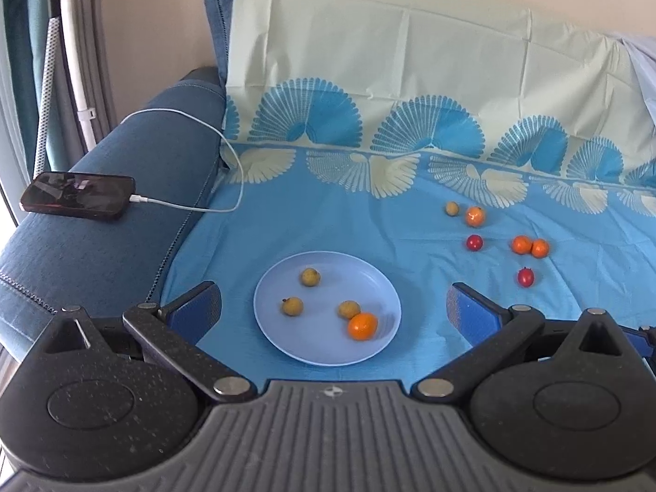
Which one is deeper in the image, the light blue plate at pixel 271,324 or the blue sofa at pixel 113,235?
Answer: I'd go with the light blue plate.
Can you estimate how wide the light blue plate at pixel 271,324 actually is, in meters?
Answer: Maybe 0.195 m.
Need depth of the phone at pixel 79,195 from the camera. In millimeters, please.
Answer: Around 340 mm.
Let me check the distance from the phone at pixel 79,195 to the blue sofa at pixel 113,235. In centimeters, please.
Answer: My estimate is 7.3 cm.
